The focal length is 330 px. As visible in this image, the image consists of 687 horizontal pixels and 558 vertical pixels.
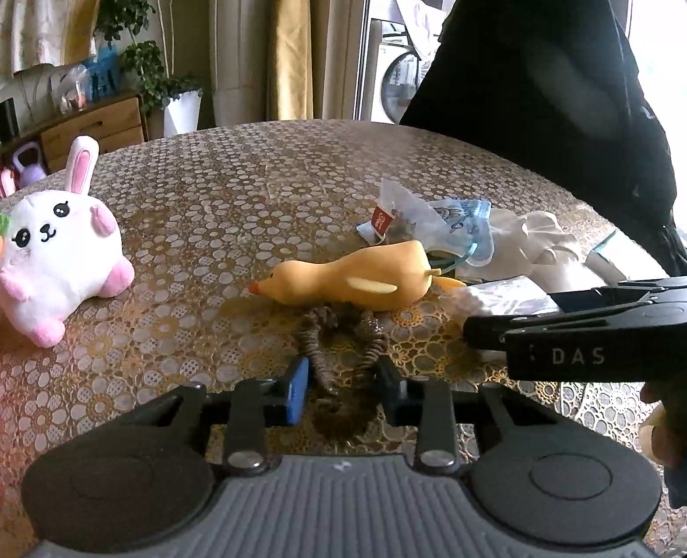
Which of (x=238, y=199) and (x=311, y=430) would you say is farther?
(x=238, y=199)

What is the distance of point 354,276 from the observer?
0.614ft

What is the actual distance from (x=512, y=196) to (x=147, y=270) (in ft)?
1.362

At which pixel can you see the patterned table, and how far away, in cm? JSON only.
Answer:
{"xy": [258, 190], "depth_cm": 32.4}

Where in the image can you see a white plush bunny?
(56, 251)

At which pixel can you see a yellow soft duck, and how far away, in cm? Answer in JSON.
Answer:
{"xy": [358, 284], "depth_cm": 18.3}

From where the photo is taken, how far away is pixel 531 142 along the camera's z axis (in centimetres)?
54.8

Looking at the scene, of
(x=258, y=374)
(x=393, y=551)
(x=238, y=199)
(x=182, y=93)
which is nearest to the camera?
(x=393, y=551)

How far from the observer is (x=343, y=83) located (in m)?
1.379

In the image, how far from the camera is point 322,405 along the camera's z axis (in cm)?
15.3

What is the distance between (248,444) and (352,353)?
0.121 meters

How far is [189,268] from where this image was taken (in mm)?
227

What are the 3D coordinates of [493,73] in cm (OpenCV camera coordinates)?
(31.8, -43.9, 54.3)

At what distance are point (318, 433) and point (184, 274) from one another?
5.96 inches

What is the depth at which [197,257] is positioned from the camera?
0.237 meters

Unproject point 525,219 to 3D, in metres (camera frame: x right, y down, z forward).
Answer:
(0.159, -0.052, 0.252)

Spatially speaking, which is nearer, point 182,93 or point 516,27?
point 516,27

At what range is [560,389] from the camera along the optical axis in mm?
166

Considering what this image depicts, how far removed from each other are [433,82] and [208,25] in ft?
4.404

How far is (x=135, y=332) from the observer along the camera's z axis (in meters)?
0.177

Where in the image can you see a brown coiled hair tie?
(319, 343)
